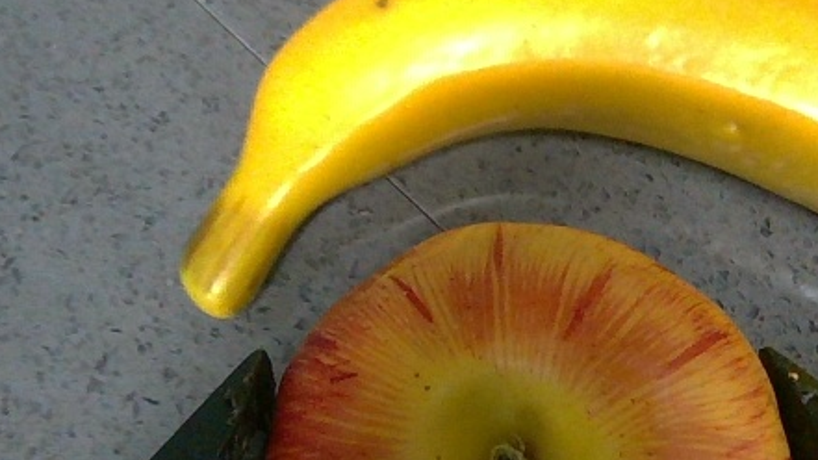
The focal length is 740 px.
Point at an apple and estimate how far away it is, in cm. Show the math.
Location: (531, 447)
Edges: (271, 432), (781, 432)
Span in the image = 781 − 271 = 510 px
Real span ≈ 5.3 cm
Depth = focal length × real span / span in the image = 740 × 5.3 / 510 = 7.7 cm
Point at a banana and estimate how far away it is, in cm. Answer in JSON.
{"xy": [750, 67], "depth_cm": 13.4}
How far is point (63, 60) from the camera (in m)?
0.19
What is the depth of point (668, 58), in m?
0.14
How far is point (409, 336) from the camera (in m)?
0.08
